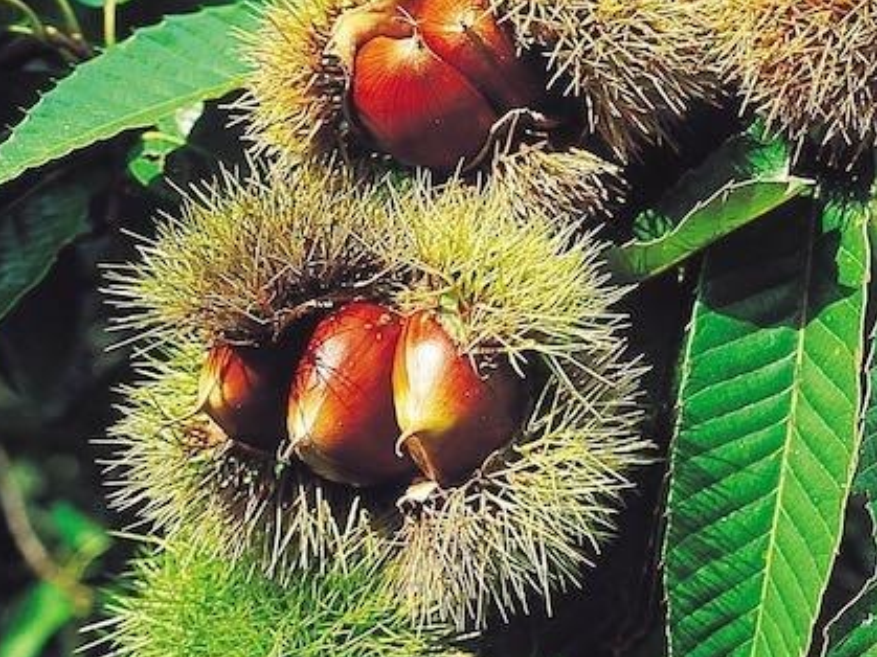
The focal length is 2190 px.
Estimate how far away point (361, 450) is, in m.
0.34
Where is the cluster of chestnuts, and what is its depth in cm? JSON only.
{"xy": [367, 398], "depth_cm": 33.3}
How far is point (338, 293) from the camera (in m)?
0.34
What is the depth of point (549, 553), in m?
0.33
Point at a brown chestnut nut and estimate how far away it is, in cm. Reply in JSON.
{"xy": [430, 74], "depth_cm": 34.7}
